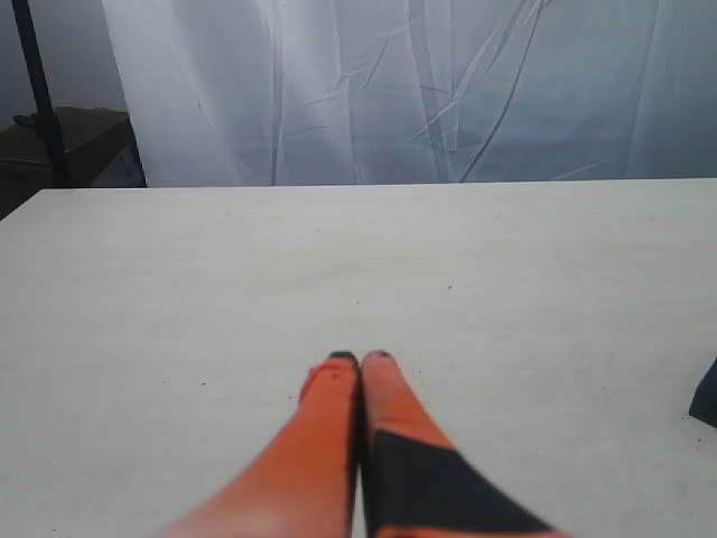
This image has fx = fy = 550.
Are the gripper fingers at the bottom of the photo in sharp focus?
No, the gripper fingers look blurry.
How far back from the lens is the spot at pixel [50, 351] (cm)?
43.0 centimetres
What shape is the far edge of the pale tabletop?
It is a straight edge.
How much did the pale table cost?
The photo can't tell me that.
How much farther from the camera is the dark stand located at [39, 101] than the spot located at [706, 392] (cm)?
40.9 centimetres
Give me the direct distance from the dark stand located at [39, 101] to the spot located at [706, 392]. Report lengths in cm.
82.2 centimetres
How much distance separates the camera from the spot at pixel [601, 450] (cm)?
33.8 centimetres
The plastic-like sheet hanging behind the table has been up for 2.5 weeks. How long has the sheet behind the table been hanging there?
2.5 weeks
